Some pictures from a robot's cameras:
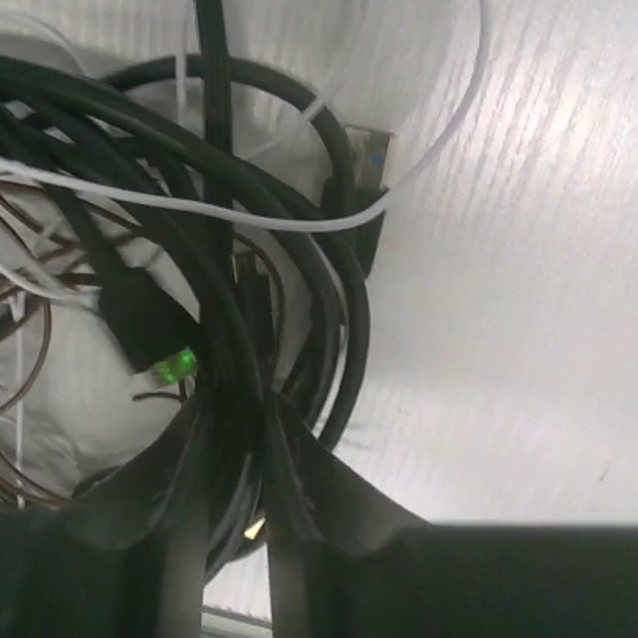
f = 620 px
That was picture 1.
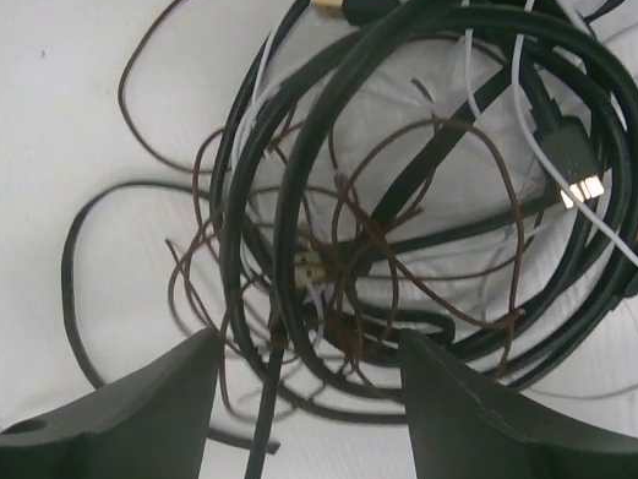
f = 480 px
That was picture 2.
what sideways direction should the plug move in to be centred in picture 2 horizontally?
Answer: left
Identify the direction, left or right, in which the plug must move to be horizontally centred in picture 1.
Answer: right
